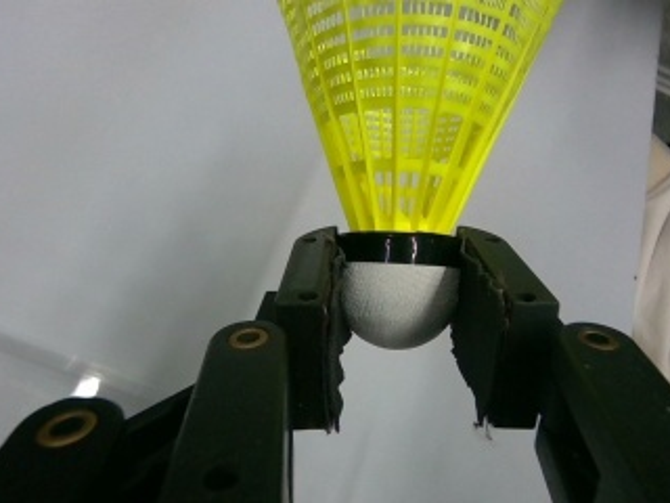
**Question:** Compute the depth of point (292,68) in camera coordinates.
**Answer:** about 30.4 cm

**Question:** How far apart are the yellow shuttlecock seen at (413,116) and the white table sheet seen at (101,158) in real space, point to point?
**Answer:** about 23.1 cm

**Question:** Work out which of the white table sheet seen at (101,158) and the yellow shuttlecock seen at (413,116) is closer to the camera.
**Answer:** the yellow shuttlecock

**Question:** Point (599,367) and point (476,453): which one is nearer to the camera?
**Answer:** point (599,367)

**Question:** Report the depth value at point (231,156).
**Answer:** about 27.4 cm

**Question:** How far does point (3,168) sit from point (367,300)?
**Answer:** about 25.3 cm

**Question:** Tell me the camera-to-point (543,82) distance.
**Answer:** about 33.0 cm

